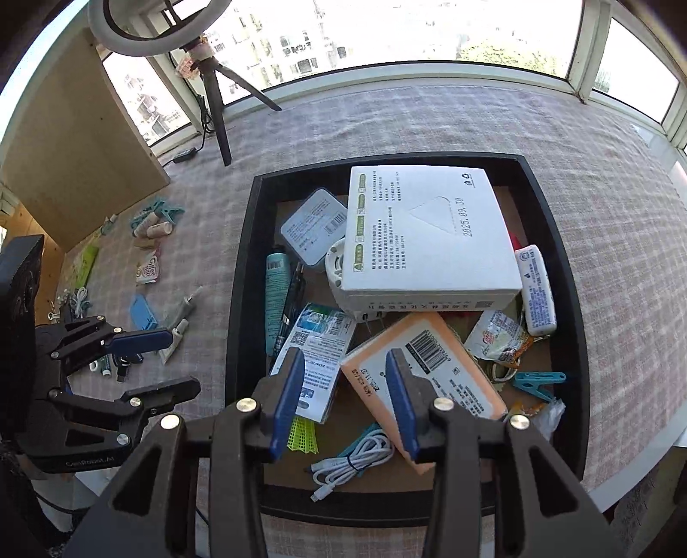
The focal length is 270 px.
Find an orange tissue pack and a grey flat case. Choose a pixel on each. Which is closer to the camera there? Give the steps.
Orange tissue pack: at (429, 365), depth ≈ 17.7 cm
Grey flat case: at (313, 227), depth ≈ 26.3 cm
Compare the depths: 17.7 < 26.3
Closer: orange tissue pack
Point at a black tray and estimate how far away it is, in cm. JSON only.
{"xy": [241, 257], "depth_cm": 25.2}
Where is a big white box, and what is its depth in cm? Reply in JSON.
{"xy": [429, 231], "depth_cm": 17.2}
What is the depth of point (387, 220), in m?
0.181
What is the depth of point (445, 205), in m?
0.179
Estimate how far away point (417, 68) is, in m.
0.412
